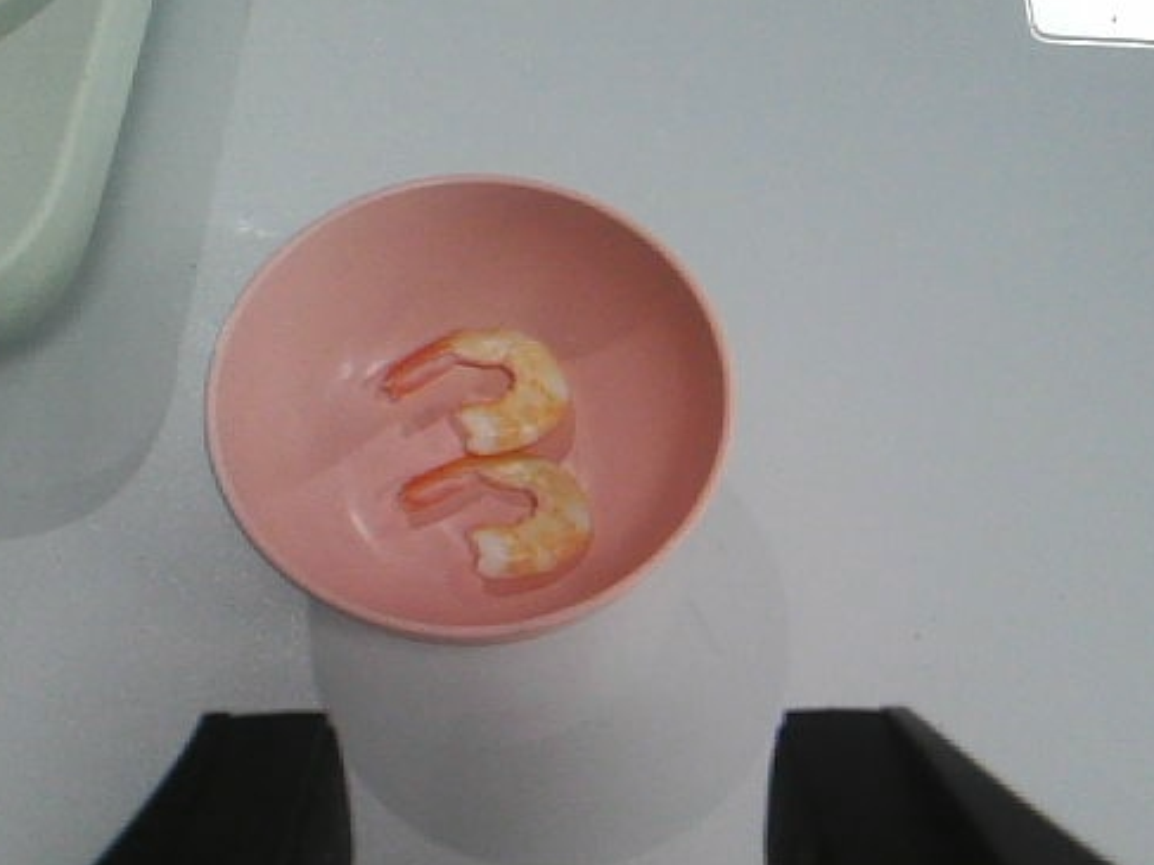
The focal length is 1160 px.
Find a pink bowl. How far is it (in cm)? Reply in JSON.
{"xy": [420, 261], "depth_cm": 34.0}
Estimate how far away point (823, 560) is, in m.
0.34
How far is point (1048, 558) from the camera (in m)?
0.35
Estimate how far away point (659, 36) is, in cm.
42.7
